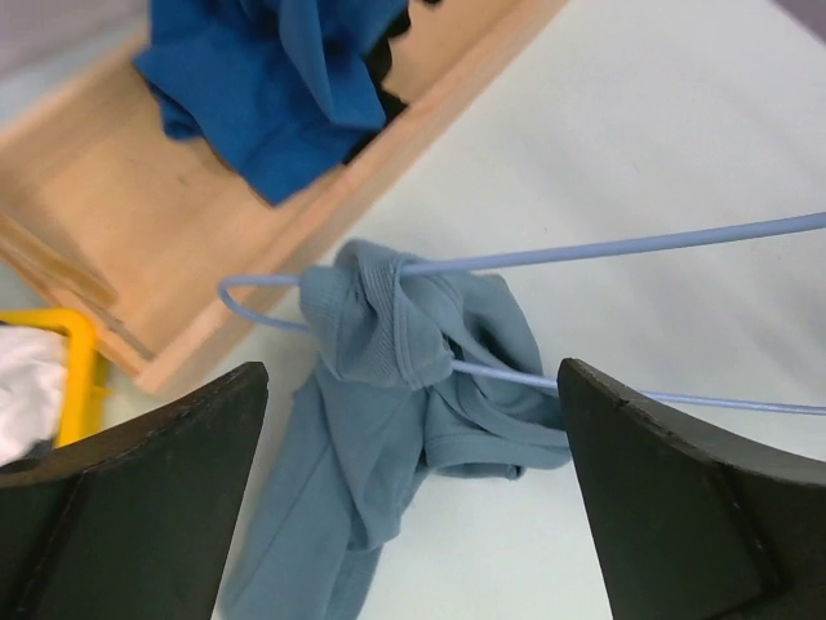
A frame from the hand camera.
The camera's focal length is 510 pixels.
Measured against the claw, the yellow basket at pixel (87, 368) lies left.
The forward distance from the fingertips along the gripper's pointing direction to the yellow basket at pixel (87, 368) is 9.7 cm.
